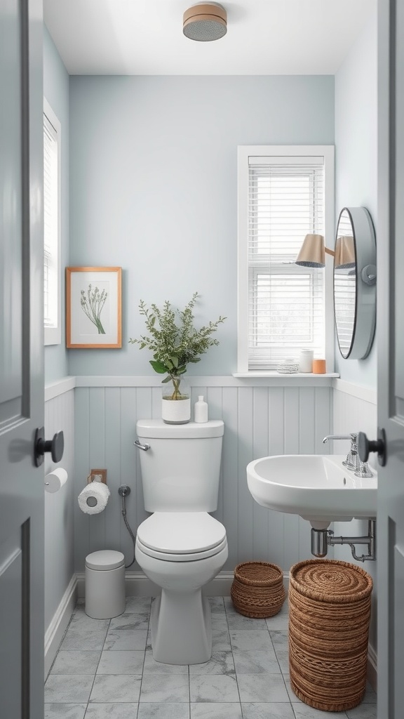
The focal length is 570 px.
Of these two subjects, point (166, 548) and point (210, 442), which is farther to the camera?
point (210, 442)

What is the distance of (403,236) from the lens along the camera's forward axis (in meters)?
1.06

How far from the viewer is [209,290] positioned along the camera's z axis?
2.91 m

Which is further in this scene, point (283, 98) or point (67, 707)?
point (283, 98)

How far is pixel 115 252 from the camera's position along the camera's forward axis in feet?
9.51

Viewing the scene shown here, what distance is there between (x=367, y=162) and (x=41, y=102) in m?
1.53

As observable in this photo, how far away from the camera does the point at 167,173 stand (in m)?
2.89

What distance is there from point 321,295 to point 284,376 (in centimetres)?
48

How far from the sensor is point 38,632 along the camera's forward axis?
3.88 ft

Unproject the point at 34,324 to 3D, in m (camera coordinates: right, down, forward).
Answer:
(-0.35, -0.07, 1.18)

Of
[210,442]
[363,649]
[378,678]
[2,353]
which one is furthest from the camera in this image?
[210,442]

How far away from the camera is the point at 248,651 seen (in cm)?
239

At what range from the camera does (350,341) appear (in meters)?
2.40

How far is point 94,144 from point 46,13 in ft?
2.17

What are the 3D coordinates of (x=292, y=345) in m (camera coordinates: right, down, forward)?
(0.47, -0.07, 2.95)

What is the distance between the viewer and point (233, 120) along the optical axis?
289 centimetres

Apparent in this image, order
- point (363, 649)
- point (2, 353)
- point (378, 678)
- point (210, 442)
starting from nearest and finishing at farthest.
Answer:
point (2, 353) < point (378, 678) < point (363, 649) < point (210, 442)

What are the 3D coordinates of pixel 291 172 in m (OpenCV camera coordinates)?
(0.46, -0.95, 2.90)

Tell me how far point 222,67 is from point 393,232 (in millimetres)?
2039

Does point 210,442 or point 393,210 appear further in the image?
point 210,442

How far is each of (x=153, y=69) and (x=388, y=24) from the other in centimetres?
192

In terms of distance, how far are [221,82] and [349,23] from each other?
71 centimetres

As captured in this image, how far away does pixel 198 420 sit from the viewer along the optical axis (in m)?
2.80
